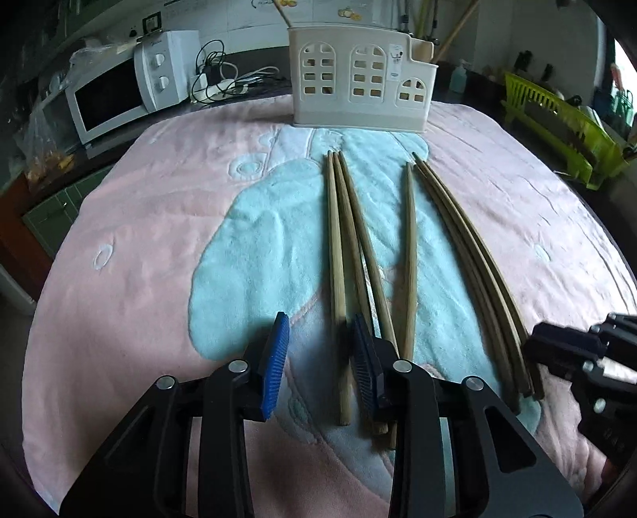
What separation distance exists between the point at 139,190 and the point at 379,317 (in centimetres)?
27.2

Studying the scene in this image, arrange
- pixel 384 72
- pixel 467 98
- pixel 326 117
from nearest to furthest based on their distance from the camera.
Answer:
pixel 384 72
pixel 326 117
pixel 467 98

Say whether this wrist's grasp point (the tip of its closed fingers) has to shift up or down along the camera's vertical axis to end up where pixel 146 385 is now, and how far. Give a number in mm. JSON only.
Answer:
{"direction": "down", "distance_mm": 37}

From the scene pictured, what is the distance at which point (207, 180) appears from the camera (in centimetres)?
21.5

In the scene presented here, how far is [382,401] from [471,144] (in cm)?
38.2

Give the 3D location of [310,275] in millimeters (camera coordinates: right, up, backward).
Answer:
(-6, -11, -149)

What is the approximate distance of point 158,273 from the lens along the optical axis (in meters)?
0.145

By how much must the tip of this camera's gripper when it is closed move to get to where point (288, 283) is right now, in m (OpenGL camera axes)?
(-0.019, 0.020, -0.014)

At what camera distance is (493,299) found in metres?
0.131

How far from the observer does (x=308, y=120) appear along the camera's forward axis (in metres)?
0.293

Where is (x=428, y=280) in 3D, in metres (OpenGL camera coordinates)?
(0.068, -0.015, -0.146)

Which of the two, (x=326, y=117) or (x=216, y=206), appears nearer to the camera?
(x=216, y=206)

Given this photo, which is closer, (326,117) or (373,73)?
(373,73)

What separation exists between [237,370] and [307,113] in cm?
31.2

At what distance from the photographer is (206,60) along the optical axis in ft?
1.679

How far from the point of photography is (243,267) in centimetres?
15.1

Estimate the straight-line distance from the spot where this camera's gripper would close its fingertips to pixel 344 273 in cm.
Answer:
3.4

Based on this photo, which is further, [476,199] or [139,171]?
[139,171]

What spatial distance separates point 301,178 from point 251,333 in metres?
0.144

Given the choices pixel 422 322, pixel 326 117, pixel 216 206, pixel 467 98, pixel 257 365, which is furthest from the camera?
pixel 467 98

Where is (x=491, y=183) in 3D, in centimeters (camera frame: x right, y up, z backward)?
(19.5, 8.5, -22.3)

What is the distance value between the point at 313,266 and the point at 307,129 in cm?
22.1

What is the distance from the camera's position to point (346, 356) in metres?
0.117

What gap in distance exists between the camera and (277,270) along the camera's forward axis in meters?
0.150

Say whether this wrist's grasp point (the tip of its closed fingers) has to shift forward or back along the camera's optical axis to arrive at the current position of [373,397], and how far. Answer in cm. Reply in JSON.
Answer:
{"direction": "back", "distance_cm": 6.5}

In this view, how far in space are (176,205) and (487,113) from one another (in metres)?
0.912

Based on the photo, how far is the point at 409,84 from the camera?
0.801 ft
